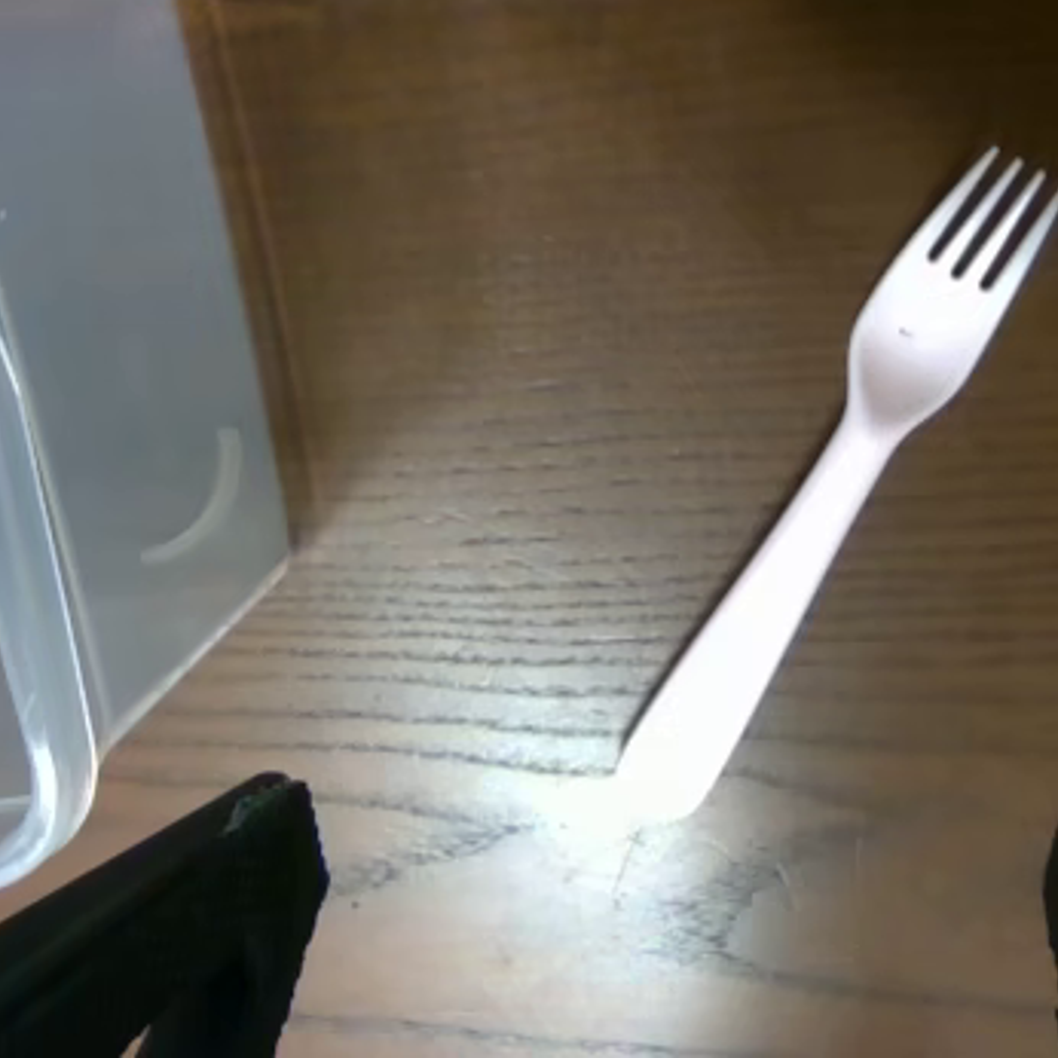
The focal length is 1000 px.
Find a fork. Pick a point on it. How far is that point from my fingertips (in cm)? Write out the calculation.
Where the fingertips would meet: at (667, 867), depth ≈ 9.5 cm
Fork: at (934, 310), depth ≈ 20.1 cm
Ahead = object depth - fingertip depth = 20.1 - 9.5 = 10.6 cm
Right of the fingertips ≈ 5.4 cm
Down from the fingertips ≈ -7.4 cm
Total distance = √(ahead² + right² + down²) = √(10.6² + 5.4² + (-7.4)²) = 14.0 cm
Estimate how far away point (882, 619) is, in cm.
22.2
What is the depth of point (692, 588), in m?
0.222
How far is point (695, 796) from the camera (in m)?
0.234
